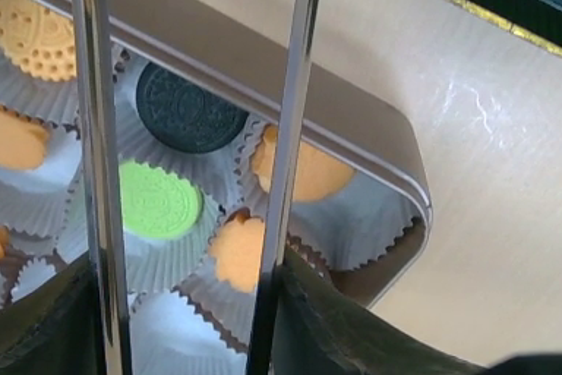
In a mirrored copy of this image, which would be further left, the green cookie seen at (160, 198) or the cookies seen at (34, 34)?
the green cookie
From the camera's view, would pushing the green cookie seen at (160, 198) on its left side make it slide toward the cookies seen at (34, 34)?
no
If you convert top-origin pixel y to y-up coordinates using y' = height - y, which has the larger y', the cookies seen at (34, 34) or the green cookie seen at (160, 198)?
the cookies
